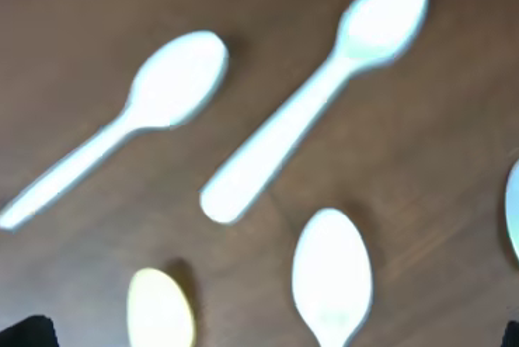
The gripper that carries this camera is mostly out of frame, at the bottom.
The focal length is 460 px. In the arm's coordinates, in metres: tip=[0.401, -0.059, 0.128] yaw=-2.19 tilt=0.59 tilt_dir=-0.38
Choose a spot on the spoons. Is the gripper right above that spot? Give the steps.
Spoons: pixel (333, 273)
Going straight down, the gripper lands at: (321, 281)
Gap right in the image ≈ 0.006 m
Gap up in the image ≈ 0.004 m
Image right, in the arm's axes = (cos(yaw), sin(yaw)) = (cos(-2.19), sin(-2.19)) = (-0.580, -0.814)
Image up, in the arm's axes = (-sin(yaw), cos(yaw)) = (0.814, -0.580)
Move = gap right * image right + gap up * image up = 0.006 * (-0.580, -0.814) + 0.004 * (0.814, -0.580) = (0.000, -0.007) m
New position = tip + move = (0.401, -0.059) + (0.000, -0.007) = (0.401, -0.066) m
Length of the move = sqrt(0.000^2 + (-0.007)^2) = 0.007 m
Lined up (within 0.02 m)? 0.007 < 0.02, so yes
